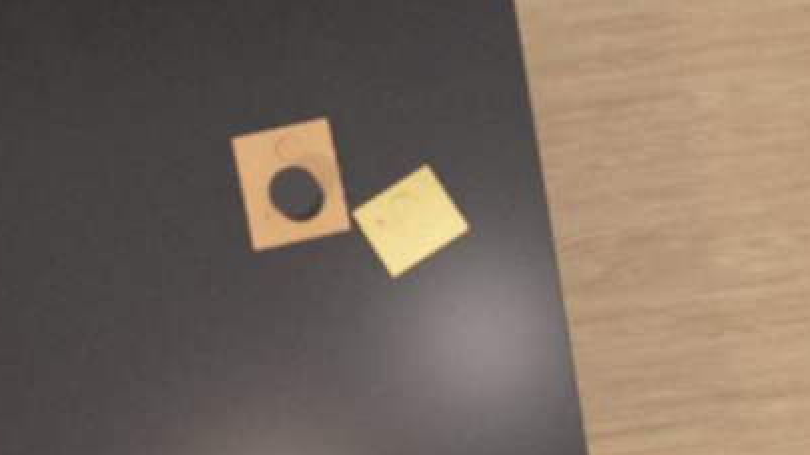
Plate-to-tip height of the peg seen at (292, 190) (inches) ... 1.3 inches
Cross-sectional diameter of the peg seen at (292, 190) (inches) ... 1.8 inches
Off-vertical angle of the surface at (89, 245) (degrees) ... 90°
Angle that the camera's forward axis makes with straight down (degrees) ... 11°
